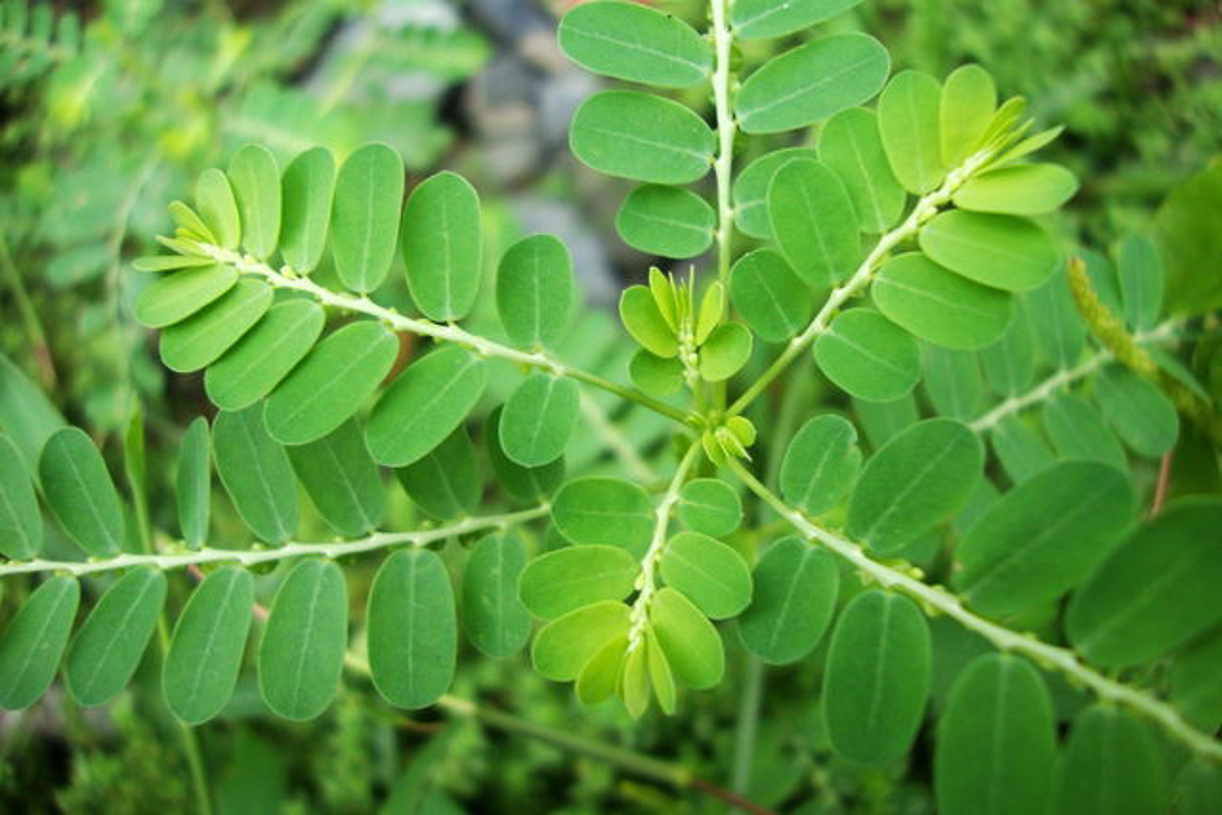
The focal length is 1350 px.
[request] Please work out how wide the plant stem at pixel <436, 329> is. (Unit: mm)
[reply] 1
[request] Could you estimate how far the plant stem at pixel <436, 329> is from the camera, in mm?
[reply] 104
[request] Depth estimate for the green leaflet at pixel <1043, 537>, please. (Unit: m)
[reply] 0.090
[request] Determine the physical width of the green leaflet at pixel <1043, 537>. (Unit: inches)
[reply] 0.3
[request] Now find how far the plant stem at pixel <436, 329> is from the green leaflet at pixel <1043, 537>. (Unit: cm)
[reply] 4.7
